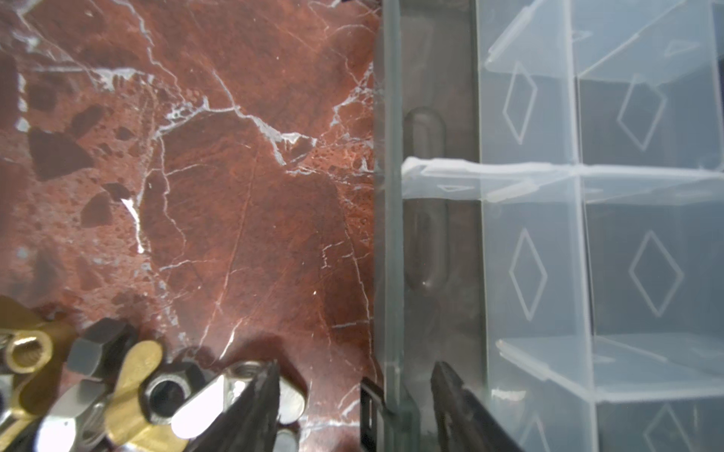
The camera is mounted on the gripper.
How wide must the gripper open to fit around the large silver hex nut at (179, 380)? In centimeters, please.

1.7 cm

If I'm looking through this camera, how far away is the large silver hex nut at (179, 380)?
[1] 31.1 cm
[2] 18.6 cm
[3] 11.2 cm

3

